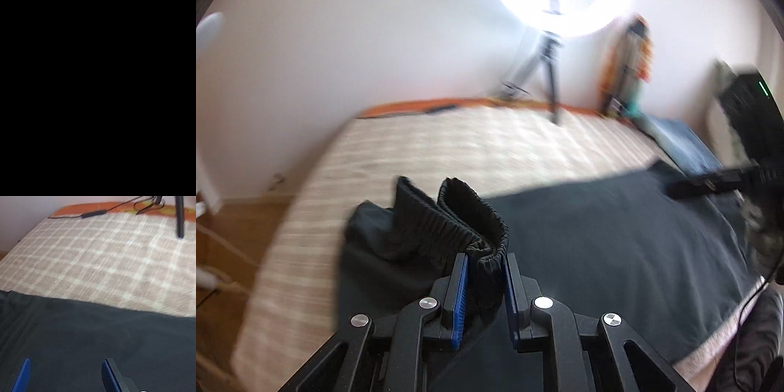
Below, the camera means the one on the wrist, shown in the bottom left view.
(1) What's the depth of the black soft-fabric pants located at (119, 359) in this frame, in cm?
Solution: The black soft-fabric pants located at (119, 359) lies at roughly 19.3 cm from the camera.
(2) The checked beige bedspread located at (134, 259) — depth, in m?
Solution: The camera sees the checked beige bedspread located at (134, 259) at a depth of 0.295 m.
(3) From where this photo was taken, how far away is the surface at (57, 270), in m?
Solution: The surface at (57, 270) sits 0.330 m from the camera.
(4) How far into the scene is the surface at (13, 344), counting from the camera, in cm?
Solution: In camera coordinates, the surface at (13, 344) has a depth of 24.1 cm.
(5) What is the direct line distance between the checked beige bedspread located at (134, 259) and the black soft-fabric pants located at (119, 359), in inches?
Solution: A string stretched from the checked beige bedspread located at (134, 259) to the black soft-fabric pants located at (119, 359) would measure 6.8 in.
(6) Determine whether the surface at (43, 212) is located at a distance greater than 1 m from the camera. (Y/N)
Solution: N
